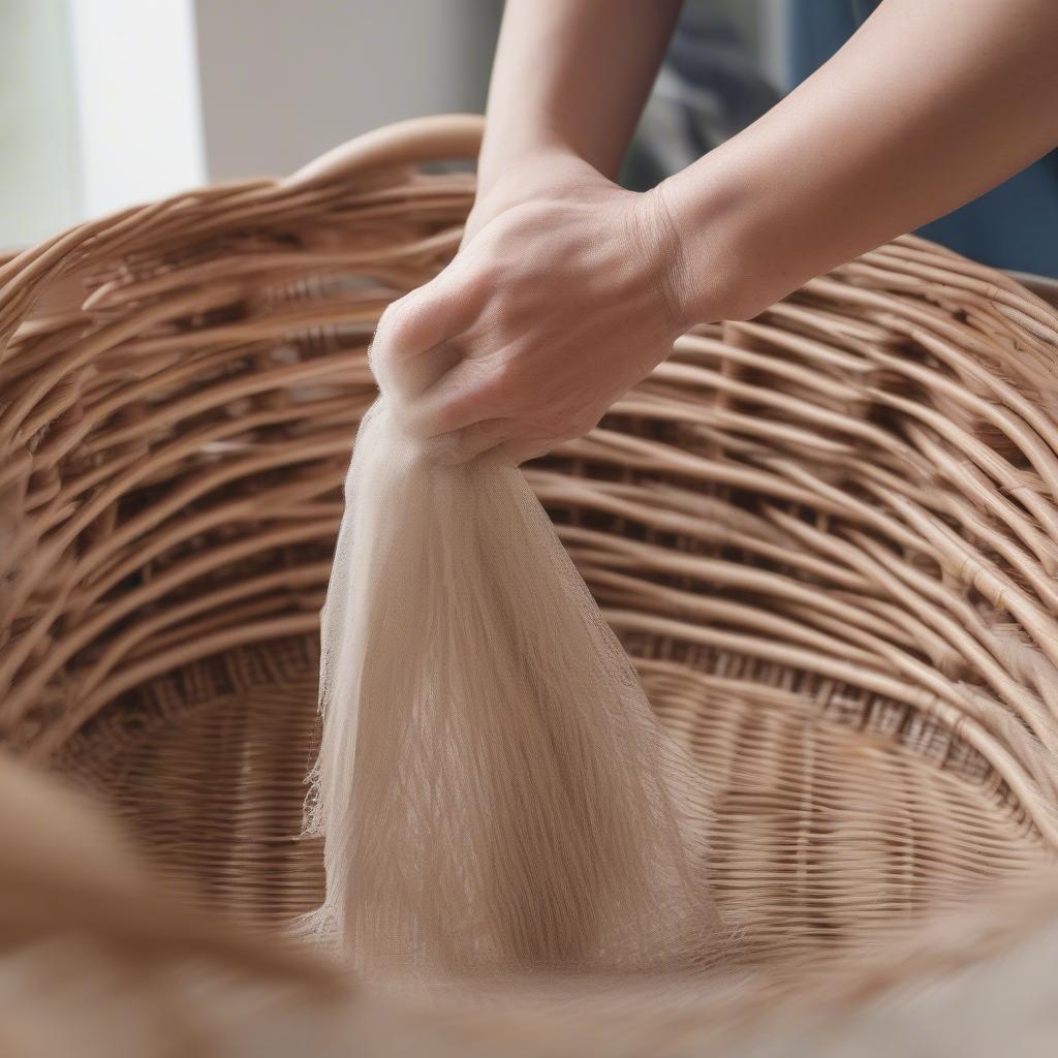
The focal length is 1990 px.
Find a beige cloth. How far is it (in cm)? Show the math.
Position in the image: (488, 743)
Endpoints: (373, 408), (568, 971)
Size in the image = √((568 - 373)² + (971 - 408)²) = 596 px
True size ≈ 24.0 cm
Depth = focal length · true size / size in the image = 1990 · 24.0 / 596 = 80.1 cm
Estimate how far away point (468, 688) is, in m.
0.796
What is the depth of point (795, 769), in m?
0.971
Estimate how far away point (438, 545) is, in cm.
78.9
